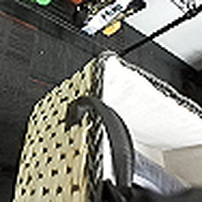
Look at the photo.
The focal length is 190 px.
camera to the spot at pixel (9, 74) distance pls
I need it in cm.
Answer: roughly 83.8 cm
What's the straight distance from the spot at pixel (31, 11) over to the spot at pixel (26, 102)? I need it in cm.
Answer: roughly 50.6 cm
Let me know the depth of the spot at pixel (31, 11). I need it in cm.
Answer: roughly 100.8 cm
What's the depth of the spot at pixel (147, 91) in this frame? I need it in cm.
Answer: roughly 31.1 cm
